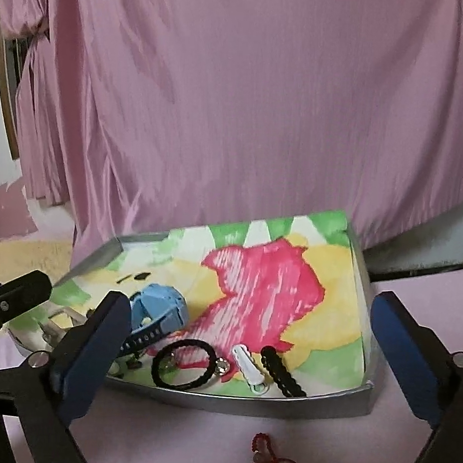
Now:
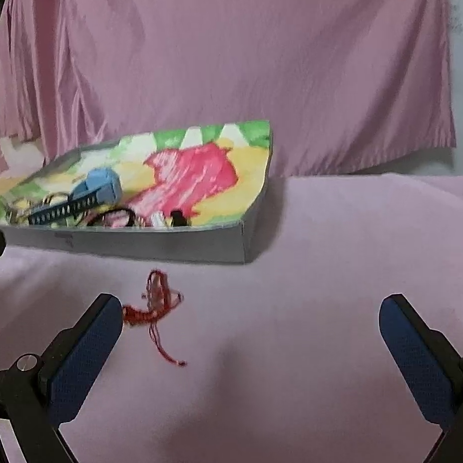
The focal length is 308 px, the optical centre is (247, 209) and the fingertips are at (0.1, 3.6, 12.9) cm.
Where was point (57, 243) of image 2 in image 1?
[120, 393]
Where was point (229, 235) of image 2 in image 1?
[354, 399]
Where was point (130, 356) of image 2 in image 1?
out of view
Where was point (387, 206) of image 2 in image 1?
out of view
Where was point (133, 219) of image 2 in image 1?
[214, 360]
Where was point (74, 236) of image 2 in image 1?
[146, 394]
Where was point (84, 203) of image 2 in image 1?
[146, 337]
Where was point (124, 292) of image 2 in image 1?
out of view
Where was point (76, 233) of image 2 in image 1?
[148, 391]
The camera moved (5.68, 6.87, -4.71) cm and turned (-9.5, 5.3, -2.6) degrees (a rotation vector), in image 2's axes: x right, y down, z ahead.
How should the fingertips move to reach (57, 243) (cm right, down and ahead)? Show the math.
In image 1: (120, 393)
Lens distortion: too large to triangulate
Depth by eye: about 25.1 cm
Right of the camera: about -18.0 cm
Down from the camera: about 3.3 cm
From the fingertips = (right, down, depth) - fingertips = (-18.0, 3.3, 25.1) - (0.1, 3.6, 12.9) = (-18.1, -0.3, 12.2) cm
Would closing now pinch that exact spot? no
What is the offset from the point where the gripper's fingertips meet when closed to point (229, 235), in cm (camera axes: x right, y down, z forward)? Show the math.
In image 1: (354, 399)
Lens distortion: too large to triangulate
Depth by eye: about 21.5 cm
Right of the camera = (x - centre x) * depth / focal length = (229 - 247) * 21.5 / 308 = -1.3 cm
Down from the camera = (y - centre y) * depth / focal length = (235 - 209) * 21.5 / 308 = 1.8 cm
From the fingertips = (right, down, depth) - fingertips = (-1.3, 1.8, 21.5) - (0.1, 3.6, 12.9) = (-1.4, -1.8, 8.6) cm
Would closing now pinch that exact spot? no
